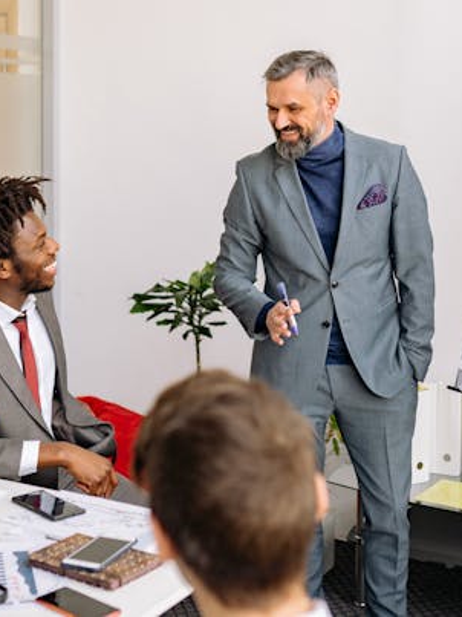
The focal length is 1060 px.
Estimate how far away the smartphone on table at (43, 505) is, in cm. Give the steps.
Edge pixels: (11, 498), (84, 511)
Physical size: about 14.0 cm
Size in the image = sqrt((84 - 11)^2 + (511 - 498)^2) = 74 px
Distance from the camera = focal length * physical size / size in the image = 1060 * 14.0 / 74 = 200.5 cm
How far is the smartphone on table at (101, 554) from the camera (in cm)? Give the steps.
Edge pixels: (62, 565), (133, 543)
Physical size: about 12.3 cm
Size in the image = sqrt((133 - 62)^2 + (565 - 543)^2) = 74 px
Distance from the camera = focal length * physical size / size in the image = 1060 * 12.3 / 74 = 176.2 cm
